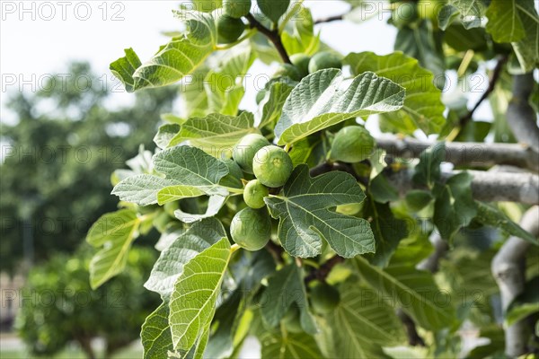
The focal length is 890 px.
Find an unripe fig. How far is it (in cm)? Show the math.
Position in the image: (352, 144)
Edges: (330, 153), (372, 137)
Apparent size = √((372 - 330)² + (153 - 137)²) = 45 px
Physical size ≈ 4.1 cm
Depth = focal length · physical size / apparent size = 890 · 4.1 / 45 = 81.1 cm
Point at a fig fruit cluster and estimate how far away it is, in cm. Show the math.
Position in the image: (257, 188)
Edges: (249, 249), (263, 136)
Apparent size = √((263 - 249)² + (249 - 136)²) = 114 px
Physical size ≈ 9.6 cm
Depth = focal length · physical size / apparent size = 890 · 9.6 / 114 = 74.9 cm
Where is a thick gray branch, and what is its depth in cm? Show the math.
Position in the image: (466, 152)
Edges: (376, 143), (538, 159)
Apparent size = √((538 - 376)² + (159 - 143)²) = 163 px
Physical size ≈ 18.3 cm
Depth = focal length · physical size / apparent size = 890 · 18.3 / 163 = 99.9 cm
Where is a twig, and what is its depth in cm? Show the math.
Position in the image: (486, 92)
Edges: (461, 128), (507, 56)
Apparent size = √((507 - 461)² + (128 - 56)²) = 85 px
Physical size ≈ 11.6 cm
Depth = focal length · physical size / apparent size = 890 · 11.6 / 85 = 121.5 cm
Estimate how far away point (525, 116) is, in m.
1.127
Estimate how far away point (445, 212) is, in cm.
87.6
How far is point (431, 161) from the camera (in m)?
0.882
